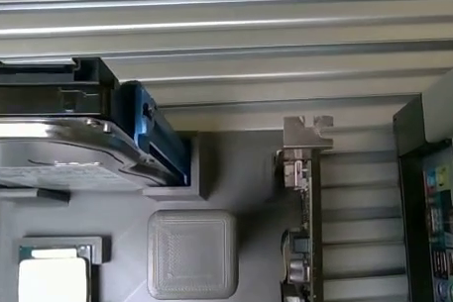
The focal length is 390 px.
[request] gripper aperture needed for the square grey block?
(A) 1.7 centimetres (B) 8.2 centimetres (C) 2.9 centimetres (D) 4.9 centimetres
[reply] (C) 2.9 centimetres
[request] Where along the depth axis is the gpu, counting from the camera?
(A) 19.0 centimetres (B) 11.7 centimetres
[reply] (A) 19.0 centimetres
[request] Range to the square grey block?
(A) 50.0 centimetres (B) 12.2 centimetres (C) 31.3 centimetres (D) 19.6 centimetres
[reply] (B) 12.2 centimetres
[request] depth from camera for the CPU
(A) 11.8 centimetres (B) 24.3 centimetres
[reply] (B) 24.3 centimetres
